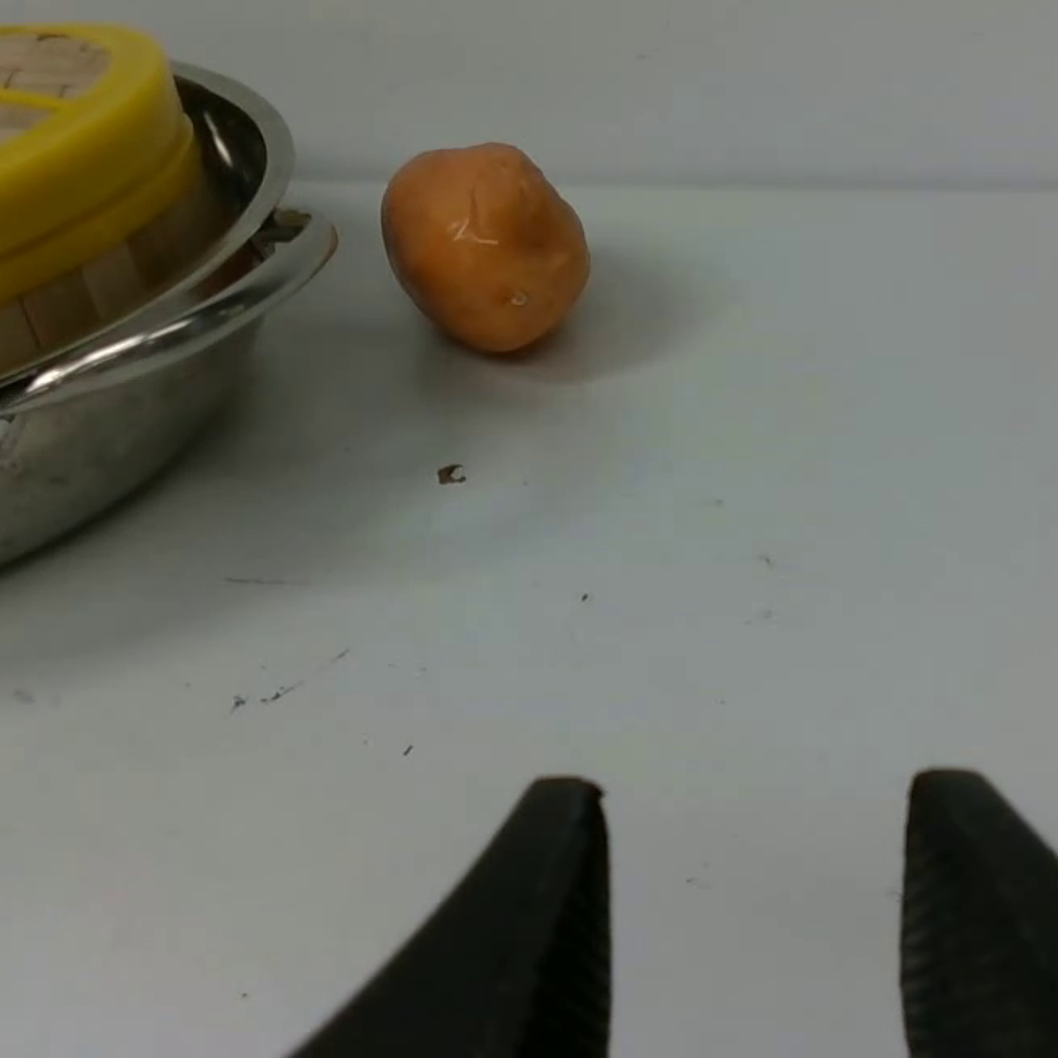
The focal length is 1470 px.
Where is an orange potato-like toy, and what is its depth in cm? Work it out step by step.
Position in the image: (482, 227)
Edge pixels: (412, 160), (555, 328)
Apparent span = √((555 − 412)² + (328 − 160)²) = 221 px
Physical span ≈ 7.0 cm
Depth = focal length × physical span ÷ apparent span = 1470 × 7.0 ÷ 221 = 46.6 cm
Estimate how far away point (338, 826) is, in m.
0.323
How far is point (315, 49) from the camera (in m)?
0.579
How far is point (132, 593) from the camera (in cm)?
39.3
